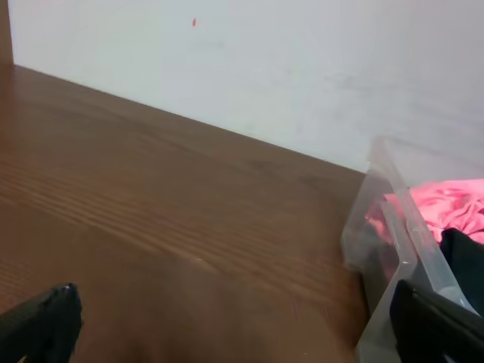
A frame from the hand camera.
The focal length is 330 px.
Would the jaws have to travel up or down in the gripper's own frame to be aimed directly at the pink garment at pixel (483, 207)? down
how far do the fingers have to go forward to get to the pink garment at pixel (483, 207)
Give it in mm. 199
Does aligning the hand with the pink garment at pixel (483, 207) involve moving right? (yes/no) yes
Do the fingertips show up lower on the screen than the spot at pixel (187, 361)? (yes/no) no
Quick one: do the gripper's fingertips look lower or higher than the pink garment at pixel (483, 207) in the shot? lower
